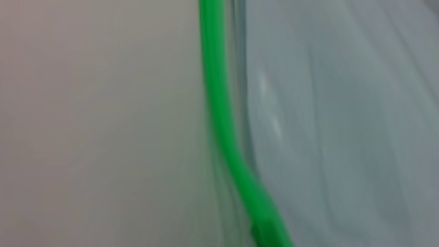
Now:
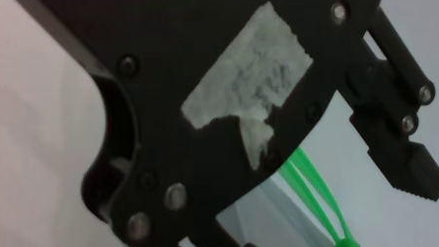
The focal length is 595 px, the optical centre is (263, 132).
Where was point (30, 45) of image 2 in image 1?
out of view
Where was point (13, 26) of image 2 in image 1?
out of view
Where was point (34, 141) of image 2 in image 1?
out of view
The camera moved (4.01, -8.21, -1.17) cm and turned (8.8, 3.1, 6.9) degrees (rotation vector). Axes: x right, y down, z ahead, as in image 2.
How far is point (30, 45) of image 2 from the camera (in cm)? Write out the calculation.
In image 1: out of view, so can't triangulate
Depth ≈ 35.4 cm
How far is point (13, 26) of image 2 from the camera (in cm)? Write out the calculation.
In image 1: out of view, so can't triangulate
Depth ≈ 35.5 cm
